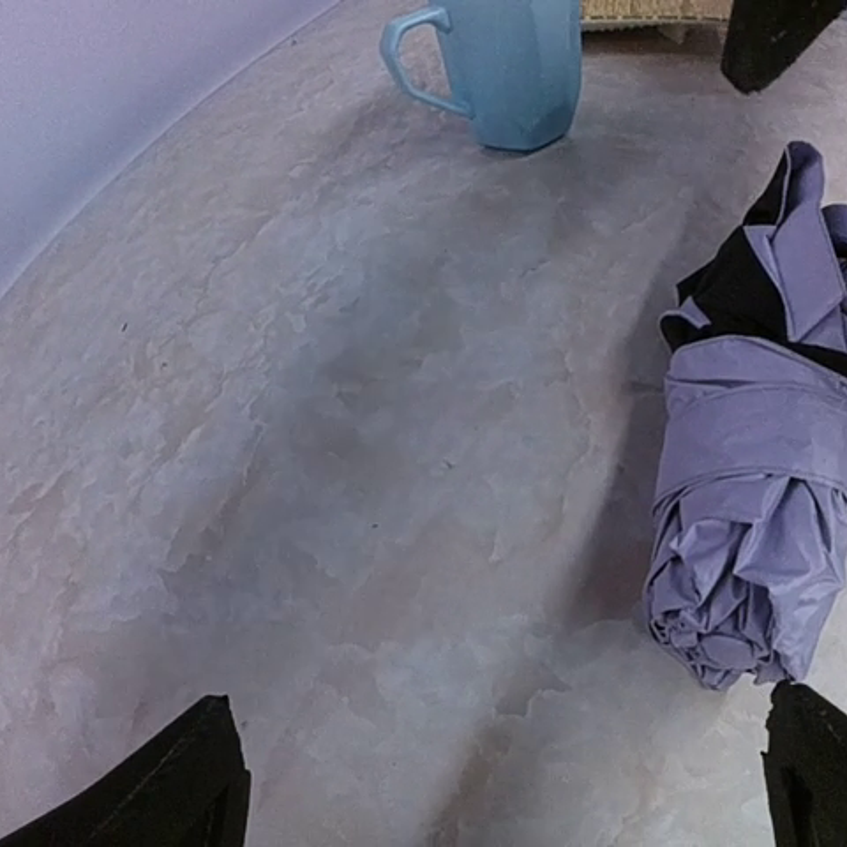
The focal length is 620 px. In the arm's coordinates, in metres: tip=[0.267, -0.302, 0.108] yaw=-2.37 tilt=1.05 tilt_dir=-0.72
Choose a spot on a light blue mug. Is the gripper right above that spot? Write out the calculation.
Light blue mug: at (503, 71)
Where the gripper would land: (545, 761)
Offset right in the picture ≈ 0.002 m
Offset up in the picture ≈ 0.306 m
Picture right, in the arm's axes = (cos(yaw), sin(yaw)) = (cos(-2.37), sin(-2.37)) = (-0.717, -0.697)
Picture up, in the arm's axes = (-sin(yaw), cos(yaw)) = (0.697, -0.717)
Move = offset right · picture right + offset up · picture up = 0.002 · (-0.717, -0.697) + 0.306 · (0.697, -0.717) = (0.212, -0.221) m
Target = tip + move = (0.267, -0.302) + (0.212, -0.221) = (0.479, -0.523) m
Length of the move = √(0.212² + (-0.221)²) = 0.306 m
Lined up (within 0.02 m)? 0.306 ≥ 0.02, so no
